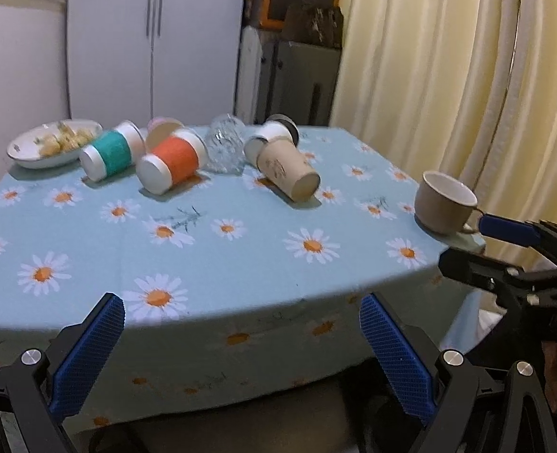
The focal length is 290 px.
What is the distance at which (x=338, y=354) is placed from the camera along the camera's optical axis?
407 millimetres

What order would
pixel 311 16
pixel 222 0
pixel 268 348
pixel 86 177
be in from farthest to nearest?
1. pixel 222 0
2. pixel 311 16
3. pixel 86 177
4. pixel 268 348

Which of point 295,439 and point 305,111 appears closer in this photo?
point 295,439

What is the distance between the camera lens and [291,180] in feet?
1.308

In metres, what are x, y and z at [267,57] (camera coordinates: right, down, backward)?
(-0.033, -0.841, -1.304)

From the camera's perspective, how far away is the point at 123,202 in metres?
0.355

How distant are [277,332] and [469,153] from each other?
948 millimetres

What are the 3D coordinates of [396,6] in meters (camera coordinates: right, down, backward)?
(0.541, -0.915, -0.926)

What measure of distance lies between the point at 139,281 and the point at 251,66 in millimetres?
1550

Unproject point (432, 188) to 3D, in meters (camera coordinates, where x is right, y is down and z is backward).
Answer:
(0.226, -0.053, -0.387)

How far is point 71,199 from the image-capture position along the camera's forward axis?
339mm

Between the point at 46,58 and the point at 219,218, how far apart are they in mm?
1371

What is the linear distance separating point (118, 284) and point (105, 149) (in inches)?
8.99

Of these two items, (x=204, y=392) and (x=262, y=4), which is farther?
(x=262, y=4)

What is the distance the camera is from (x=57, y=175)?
38.1 cm

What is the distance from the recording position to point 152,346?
0.238 m

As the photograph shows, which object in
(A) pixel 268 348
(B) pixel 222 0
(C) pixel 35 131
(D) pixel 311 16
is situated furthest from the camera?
(B) pixel 222 0

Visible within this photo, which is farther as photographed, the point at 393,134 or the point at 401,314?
the point at 393,134

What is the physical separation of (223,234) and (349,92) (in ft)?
4.091

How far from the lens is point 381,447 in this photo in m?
0.430

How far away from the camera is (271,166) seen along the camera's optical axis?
16.65 inches

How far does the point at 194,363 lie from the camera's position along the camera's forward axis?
0.280 meters

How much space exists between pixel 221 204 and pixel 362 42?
4.085 feet
